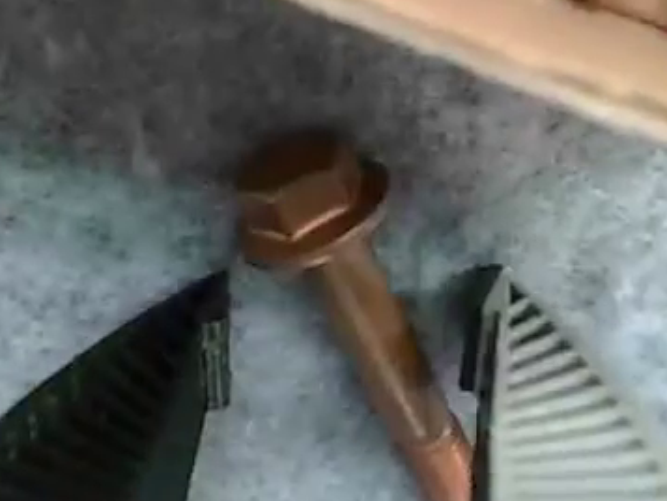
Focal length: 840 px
Question: i need the depth for the copper bolt located at x=327, y=230
A. 0.201 metres
B. 0.098 metres
Answer: B.

Question: How much distance separates the camera from the surface at x=492, y=294?
A. 0.226 metres
B. 0.051 metres
C. 0.107 metres
Answer: C.

Question: Estimate how far from the lens the surface at x=628, y=191 is.
A. 0.108 metres
B. 0.068 metres
C. 0.273 metres
D. 0.172 metres
Answer: A.

Question: How distant is the surface at x=643, y=257 from the copper bolt located at x=327, y=230?
A. 0.043 metres
B. 0.068 metres
Answer: A.

Question: Along the viewing direction, how far away is the surface at x=518, y=348?
A. 0.104 metres
B. 0.010 metres
C. 0.023 metres
D. 0.048 metres
Answer: A.

